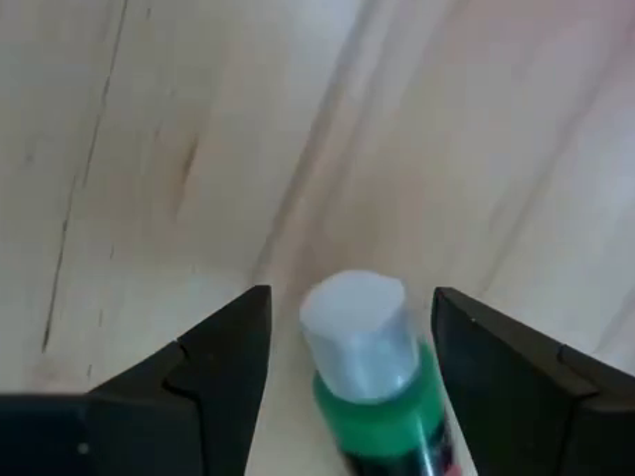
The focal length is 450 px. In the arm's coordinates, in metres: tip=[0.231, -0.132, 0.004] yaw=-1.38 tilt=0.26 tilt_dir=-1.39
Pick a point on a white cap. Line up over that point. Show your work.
White cap: at (361, 338)
Spot straight below the gripper: (354, 304)
Gap right in the image ≈ -0.001 m
Gap up in the image ≈ -0.004 m
Image right, in the arm's axes = (cos(yaw), sin(yaw)) = (cos(-1.38), sin(-1.38)) = (0.190, -0.982)
Image up, in the arm's axes = (-sin(yaw), cos(yaw)) = (0.982, 0.190)
Move = gap right * image right + gap up * image up = -0.001 * (0.190, -0.982) + (-0.004) * (0.982, 0.190) = (-0.004, 0.000) m
Target = tip + move = (0.231, -0.132) + (-0.004, 0.000) = (0.227, -0.132) m
Length of the move = sqrt((-0.004)^2 + 0.000^2) = 0.004 m
Lined up before moving (within 0.02 m)? 0.004 < 0.02, so yes
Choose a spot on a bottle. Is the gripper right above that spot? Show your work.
Bottle: at (376, 380)
Spot straight below the gripper: (354, 304)
Gap right in the image ≈ 0.003 m
Gap up in the image ≈ -0.016 m
Image right, in the arm's axes = (cos(yaw), sin(yaw)) = (cos(-1.38), sin(-1.38)) = (0.190, -0.982)
Image up, in the arm's axes = (-sin(yaw), cos(yaw)) = (0.982, 0.190)
Move = gap right * image right + gap up * image up = 0.003 * (0.190, -0.982) + (-0.016) * (0.982, 0.190) = (-0.015, -0.006) m
Target = tip + move = (0.231, -0.132) + (-0.015, -0.006) = (0.216, -0.138) m
Length of the move = sqrt((-0.015)^2 + (-0.006)^2) = 0.016 m
Lined up (within 0.02 m)? 0.016 < 0.02, so yes
